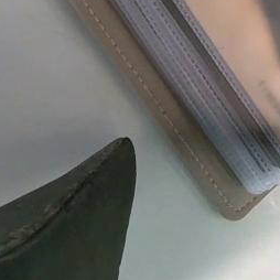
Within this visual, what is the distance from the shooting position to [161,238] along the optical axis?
16.7cm

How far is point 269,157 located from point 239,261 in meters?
0.04

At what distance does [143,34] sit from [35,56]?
3.4 cm

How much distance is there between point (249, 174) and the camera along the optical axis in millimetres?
156

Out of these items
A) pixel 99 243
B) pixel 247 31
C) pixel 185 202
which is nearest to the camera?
pixel 99 243

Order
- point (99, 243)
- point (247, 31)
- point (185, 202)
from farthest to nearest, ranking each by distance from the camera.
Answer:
point (185, 202), point (247, 31), point (99, 243)

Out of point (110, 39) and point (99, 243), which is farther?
point (110, 39)

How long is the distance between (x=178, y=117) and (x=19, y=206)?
0.07 metres

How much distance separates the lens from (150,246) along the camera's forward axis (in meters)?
0.17

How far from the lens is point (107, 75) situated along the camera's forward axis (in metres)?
0.16

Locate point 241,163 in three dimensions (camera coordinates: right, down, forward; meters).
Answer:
(0.034, 0.008, 0.156)

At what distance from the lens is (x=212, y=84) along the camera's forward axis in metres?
0.15

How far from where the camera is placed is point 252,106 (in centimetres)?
14.9

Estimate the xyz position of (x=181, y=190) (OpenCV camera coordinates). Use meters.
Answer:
(0.015, 0.017, 0.167)

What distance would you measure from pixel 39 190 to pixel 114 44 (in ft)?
0.22

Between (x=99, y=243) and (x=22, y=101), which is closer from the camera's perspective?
(x=99, y=243)

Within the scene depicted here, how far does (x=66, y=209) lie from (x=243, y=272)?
98 millimetres

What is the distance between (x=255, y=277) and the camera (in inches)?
6.82

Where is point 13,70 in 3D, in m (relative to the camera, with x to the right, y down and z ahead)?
(-0.038, -0.022, 0.156)

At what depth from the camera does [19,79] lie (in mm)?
156

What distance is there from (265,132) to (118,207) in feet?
0.17

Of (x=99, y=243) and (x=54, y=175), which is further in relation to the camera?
(x=54, y=175)

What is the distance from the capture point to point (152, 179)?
0.17 metres
